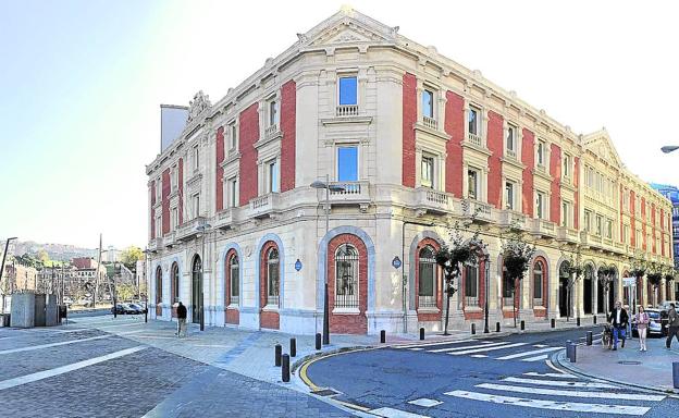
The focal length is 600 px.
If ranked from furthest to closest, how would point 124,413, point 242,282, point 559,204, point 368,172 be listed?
1. point 559,204
2. point 242,282
3. point 368,172
4. point 124,413

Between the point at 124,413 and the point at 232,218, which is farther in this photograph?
the point at 232,218

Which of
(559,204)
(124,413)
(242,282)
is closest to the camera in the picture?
(124,413)

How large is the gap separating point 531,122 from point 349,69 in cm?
1653

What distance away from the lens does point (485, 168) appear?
34438mm

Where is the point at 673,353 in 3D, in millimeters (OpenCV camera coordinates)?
(11648, 5035, 20828)

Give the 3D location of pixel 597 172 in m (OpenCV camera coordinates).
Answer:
(22.14, -3.12, 51.09)

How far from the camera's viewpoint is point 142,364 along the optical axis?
59.8 feet

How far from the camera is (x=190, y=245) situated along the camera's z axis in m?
41.9

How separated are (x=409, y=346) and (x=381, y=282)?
202 inches

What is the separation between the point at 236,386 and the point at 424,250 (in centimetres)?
1766

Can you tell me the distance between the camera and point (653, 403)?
11.8 meters

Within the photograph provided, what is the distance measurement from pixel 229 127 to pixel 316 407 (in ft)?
90.6

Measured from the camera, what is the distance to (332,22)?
28.8 m

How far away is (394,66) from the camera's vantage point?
28469 millimetres

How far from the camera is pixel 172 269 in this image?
4784 centimetres

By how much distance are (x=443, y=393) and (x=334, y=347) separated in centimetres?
926

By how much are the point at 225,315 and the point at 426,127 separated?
1621cm

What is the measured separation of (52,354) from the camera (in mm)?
20984

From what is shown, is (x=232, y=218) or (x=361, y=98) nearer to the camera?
(x=361, y=98)

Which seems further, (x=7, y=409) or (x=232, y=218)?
(x=232, y=218)

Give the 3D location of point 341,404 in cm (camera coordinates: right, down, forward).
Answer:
(3, 388, 1186)

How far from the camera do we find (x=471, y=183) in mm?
34062
